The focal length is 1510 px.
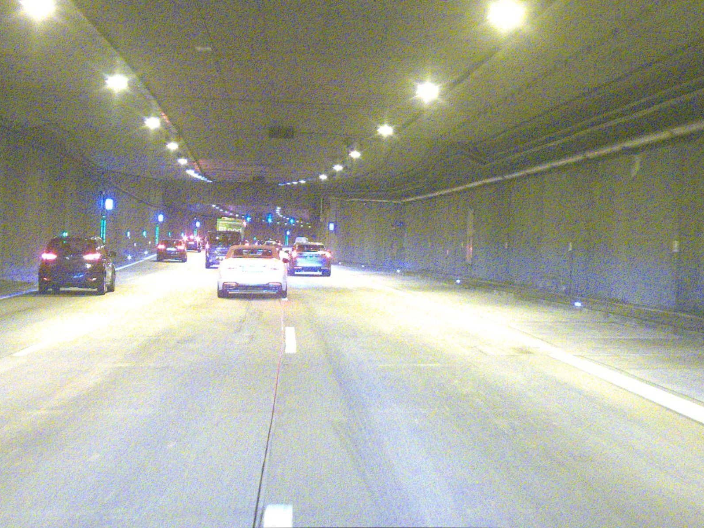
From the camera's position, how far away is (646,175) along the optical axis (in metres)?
32.6

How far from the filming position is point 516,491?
9.15 m

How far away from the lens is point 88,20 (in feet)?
83.1

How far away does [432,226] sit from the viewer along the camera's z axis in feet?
242

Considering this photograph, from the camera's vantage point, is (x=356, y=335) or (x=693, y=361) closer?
(x=693, y=361)

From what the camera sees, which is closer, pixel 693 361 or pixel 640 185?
pixel 693 361

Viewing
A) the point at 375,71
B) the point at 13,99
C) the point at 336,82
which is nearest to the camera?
the point at 375,71

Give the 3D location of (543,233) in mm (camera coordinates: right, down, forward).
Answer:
(5725, -910, 44986)

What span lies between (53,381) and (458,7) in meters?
9.24

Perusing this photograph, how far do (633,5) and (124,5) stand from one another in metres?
7.86

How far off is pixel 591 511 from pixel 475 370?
903 centimetres

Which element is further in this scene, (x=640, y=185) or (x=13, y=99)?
(x=13, y=99)

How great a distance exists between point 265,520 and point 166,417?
4.78m

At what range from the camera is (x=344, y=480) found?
372 inches

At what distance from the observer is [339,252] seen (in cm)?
6356

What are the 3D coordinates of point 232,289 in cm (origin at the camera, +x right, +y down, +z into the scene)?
(-304, 64, 3827)

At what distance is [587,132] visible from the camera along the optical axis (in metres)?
35.8

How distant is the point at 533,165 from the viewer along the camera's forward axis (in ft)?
147

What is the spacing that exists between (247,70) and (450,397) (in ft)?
61.1

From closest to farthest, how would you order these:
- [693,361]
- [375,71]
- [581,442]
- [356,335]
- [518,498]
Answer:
[518,498], [581,442], [693,361], [356,335], [375,71]

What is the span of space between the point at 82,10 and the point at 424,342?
25.6ft

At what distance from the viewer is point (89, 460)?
10397mm

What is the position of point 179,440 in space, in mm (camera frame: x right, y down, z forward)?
(-1314, 1334, 11484)
